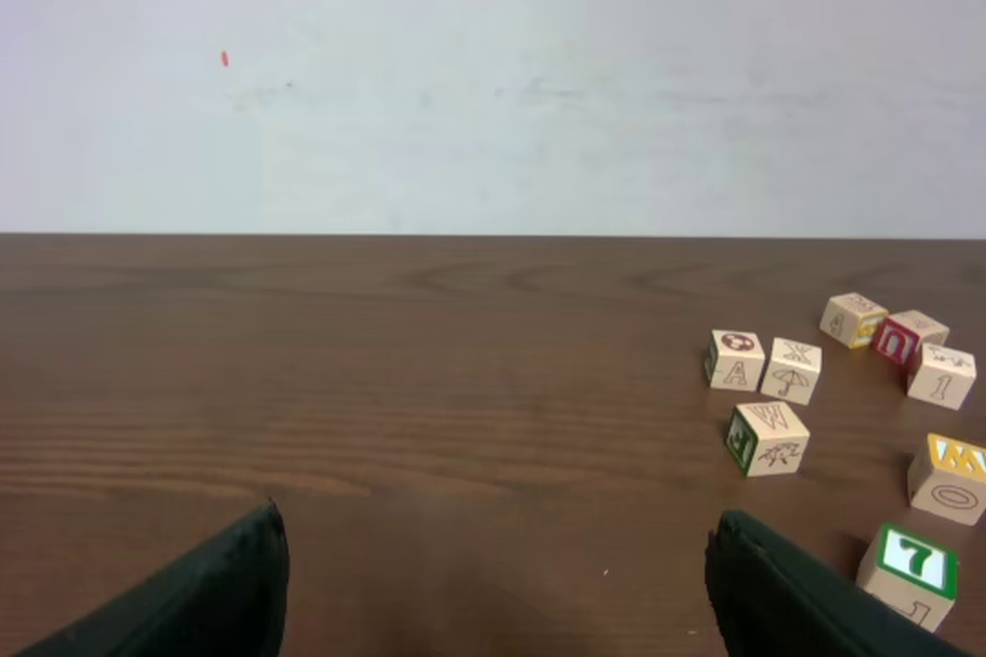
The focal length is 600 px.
Query: Is the gap between the fingertips and the pale yellow block located at (955,482) smaller than 22 cm? Answer yes or no.
Result: no
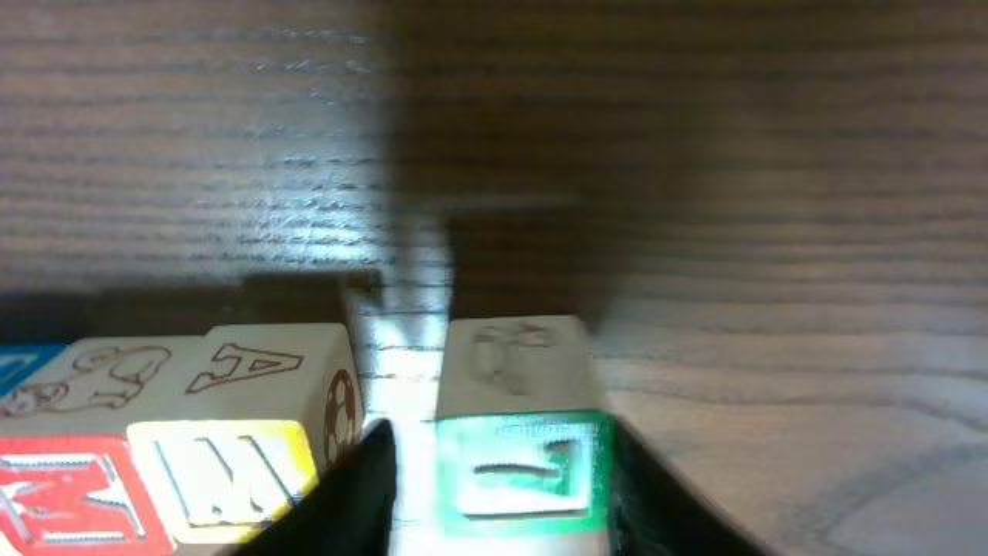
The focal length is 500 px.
Query: Is the gap between the fingertips and the red-faced block located at (77,510) smaller than 18 cm? Answer yes or no.
Result: yes
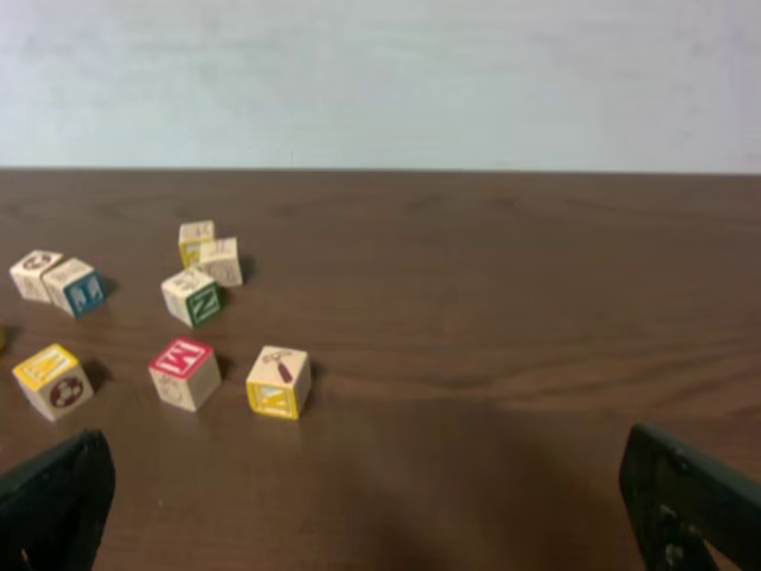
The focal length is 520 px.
Query: Is the gap between the fingertips and the blue-faced cube located at (73,286) smaller than 50 cm? Answer yes or no.
Result: yes
